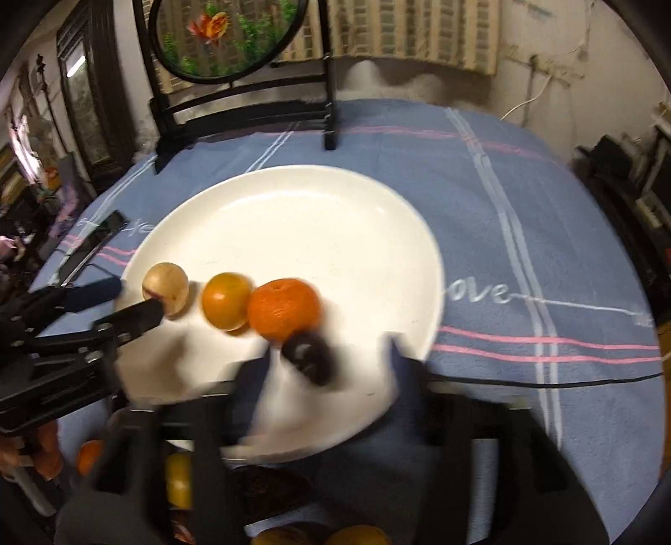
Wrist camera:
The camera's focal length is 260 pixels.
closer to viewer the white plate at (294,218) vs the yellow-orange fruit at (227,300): yellow-orange fruit
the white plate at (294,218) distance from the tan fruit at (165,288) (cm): 13.0
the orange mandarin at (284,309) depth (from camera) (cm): 13.7
